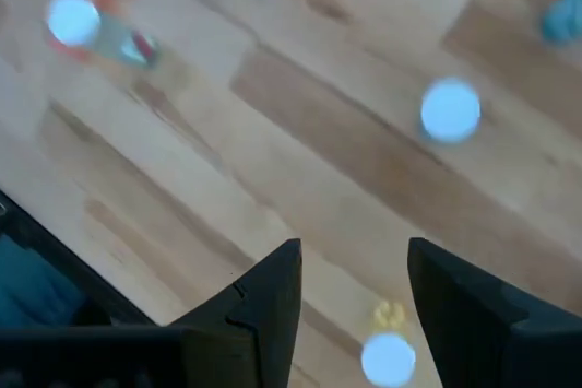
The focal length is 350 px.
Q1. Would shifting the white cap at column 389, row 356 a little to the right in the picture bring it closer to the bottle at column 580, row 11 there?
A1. yes

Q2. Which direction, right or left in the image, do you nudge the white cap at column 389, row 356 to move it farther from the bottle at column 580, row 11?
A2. left

